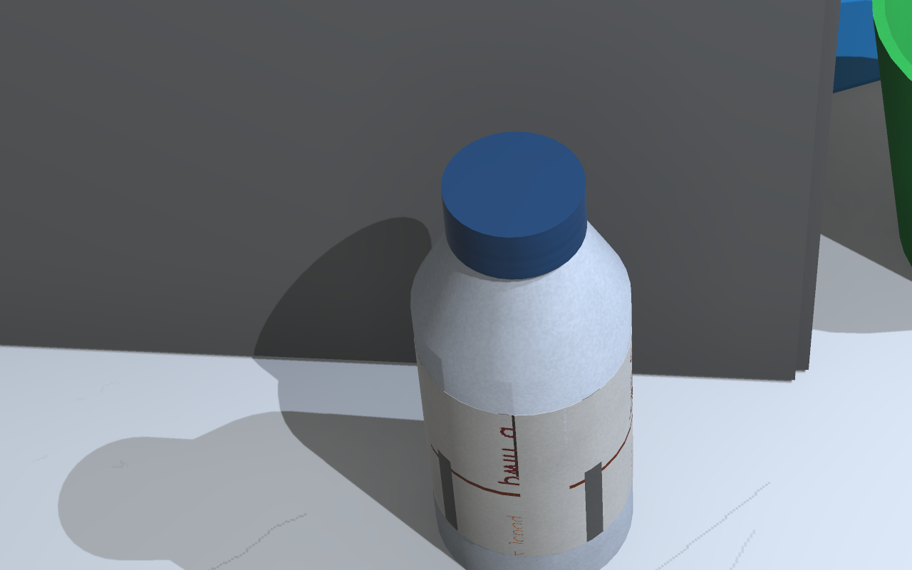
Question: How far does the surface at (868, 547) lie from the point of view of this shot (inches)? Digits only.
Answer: 21.4

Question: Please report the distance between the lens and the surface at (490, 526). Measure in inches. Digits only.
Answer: 20.6

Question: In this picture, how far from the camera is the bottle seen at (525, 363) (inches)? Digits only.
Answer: 18.8

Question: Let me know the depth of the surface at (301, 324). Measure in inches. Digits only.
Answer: 22.8

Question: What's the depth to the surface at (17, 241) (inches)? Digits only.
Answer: 22.3

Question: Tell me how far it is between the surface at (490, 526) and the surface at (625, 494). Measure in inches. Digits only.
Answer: 1.4

